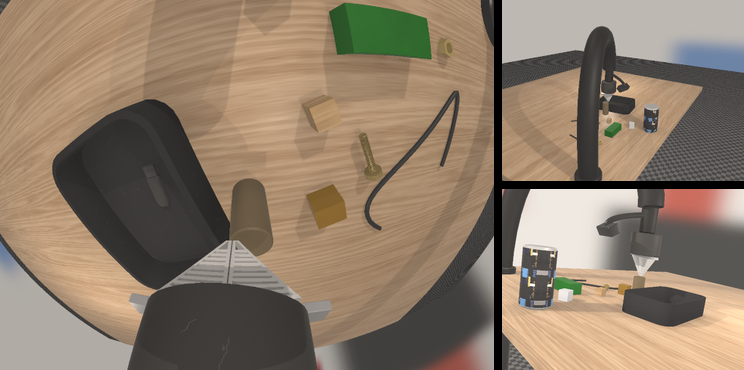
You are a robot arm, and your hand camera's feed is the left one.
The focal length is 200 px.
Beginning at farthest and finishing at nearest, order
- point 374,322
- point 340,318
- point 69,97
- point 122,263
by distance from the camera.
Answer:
point 374,322 > point 340,318 > point 122,263 > point 69,97

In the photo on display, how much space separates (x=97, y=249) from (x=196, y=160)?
0.241 meters

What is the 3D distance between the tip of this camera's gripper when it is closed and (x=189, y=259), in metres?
0.146

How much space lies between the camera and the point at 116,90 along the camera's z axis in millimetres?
139

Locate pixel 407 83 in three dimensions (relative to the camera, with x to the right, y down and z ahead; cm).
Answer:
(15.6, -9.9, 13.6)

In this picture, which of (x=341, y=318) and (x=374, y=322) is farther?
(x=374, y=322)

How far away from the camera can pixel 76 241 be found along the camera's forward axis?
24.3 centimetres

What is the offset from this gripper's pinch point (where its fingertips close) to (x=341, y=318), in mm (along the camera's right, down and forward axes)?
(258, 311, 281)

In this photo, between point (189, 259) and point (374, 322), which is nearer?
point (189, 259)

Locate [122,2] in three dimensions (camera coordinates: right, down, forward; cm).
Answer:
(-10.5, -15.4, 9.6)

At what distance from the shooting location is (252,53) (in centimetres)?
13.2

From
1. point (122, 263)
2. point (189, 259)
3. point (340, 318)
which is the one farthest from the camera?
point (340, 318)

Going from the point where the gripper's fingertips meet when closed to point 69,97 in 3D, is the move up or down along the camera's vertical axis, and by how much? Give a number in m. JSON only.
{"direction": "up", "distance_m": 0.128}

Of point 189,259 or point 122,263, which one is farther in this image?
point 189,259

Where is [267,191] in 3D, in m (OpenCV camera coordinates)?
(0.021, 0.006, 0.197)

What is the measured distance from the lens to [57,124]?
14.7cm

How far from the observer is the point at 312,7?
10.9cm

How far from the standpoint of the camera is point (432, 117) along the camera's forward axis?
0.496 ft

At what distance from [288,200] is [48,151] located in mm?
294

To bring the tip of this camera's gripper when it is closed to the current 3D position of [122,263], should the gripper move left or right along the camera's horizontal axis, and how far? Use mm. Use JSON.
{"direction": "left", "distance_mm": 134}

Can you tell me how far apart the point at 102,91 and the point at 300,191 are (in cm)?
21.5

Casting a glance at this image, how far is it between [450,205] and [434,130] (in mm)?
177

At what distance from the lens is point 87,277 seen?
0.997 ft

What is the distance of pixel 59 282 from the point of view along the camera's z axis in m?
0.345

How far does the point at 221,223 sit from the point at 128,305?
39.1cm

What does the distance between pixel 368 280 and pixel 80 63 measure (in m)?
0.522

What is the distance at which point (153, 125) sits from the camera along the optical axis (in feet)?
0.383
